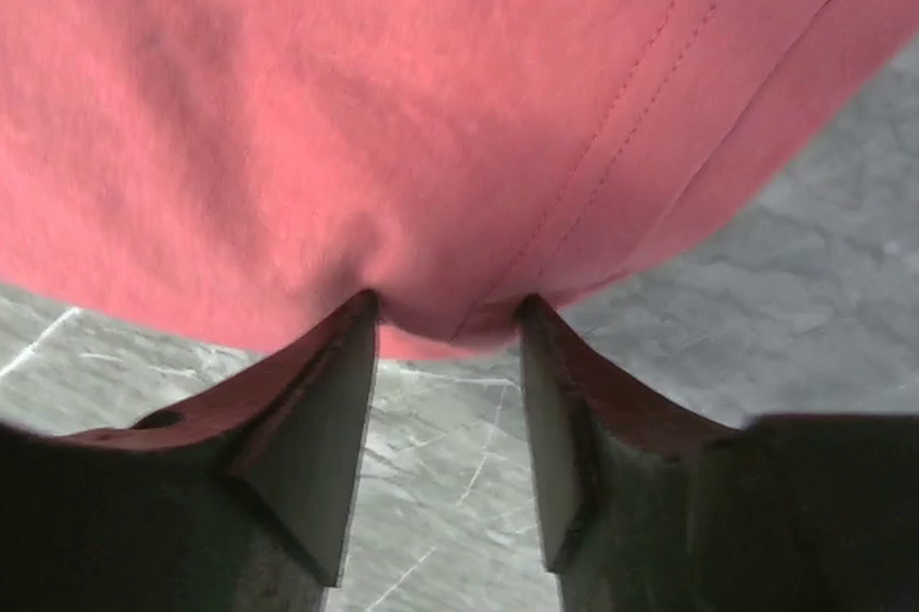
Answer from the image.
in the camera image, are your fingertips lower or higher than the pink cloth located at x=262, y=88 lower
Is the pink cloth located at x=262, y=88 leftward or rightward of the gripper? left
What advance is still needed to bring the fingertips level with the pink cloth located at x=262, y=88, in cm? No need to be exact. 2
